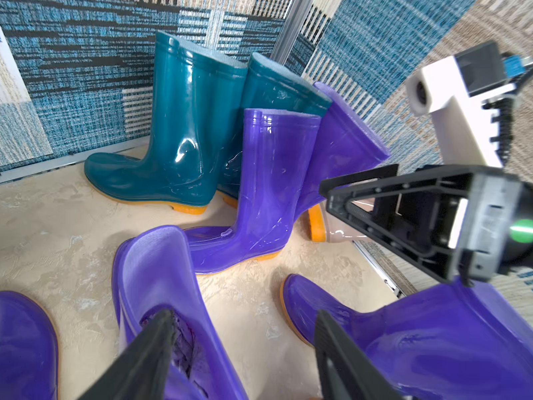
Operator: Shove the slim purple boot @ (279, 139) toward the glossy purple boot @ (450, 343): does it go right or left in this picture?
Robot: Right
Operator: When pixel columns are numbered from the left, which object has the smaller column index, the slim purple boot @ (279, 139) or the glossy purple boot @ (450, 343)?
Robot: The slim purple boot
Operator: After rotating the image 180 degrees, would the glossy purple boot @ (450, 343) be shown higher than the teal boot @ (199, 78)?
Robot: Yes
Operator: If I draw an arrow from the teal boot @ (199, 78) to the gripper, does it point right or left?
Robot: Right
